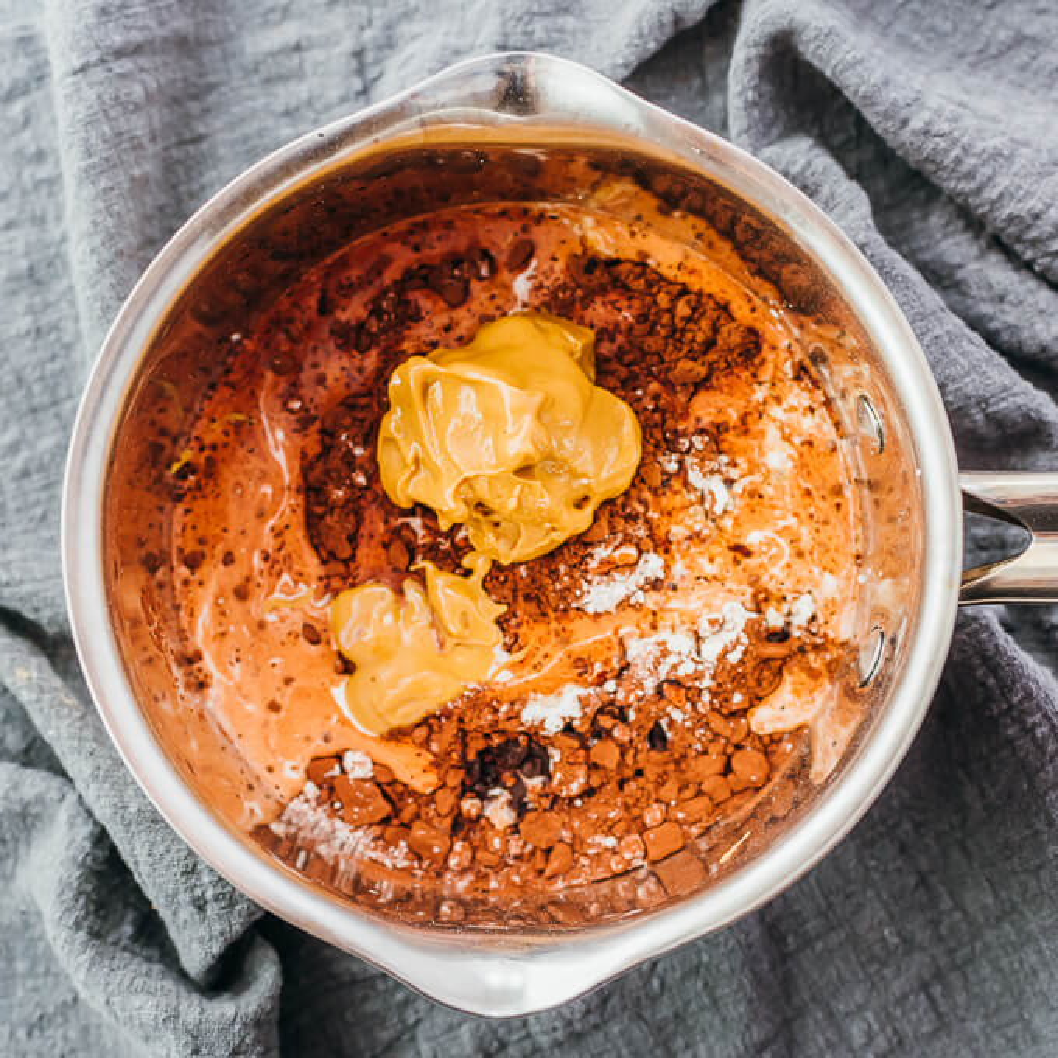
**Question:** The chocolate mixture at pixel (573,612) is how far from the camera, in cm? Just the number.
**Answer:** 32.2

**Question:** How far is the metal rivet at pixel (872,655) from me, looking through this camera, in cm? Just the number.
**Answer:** 30.8

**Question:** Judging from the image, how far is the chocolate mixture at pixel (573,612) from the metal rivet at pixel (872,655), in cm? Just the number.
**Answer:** 5.7

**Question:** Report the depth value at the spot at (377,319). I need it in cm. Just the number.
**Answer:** 32.3

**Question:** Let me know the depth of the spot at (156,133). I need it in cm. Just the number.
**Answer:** 32.5

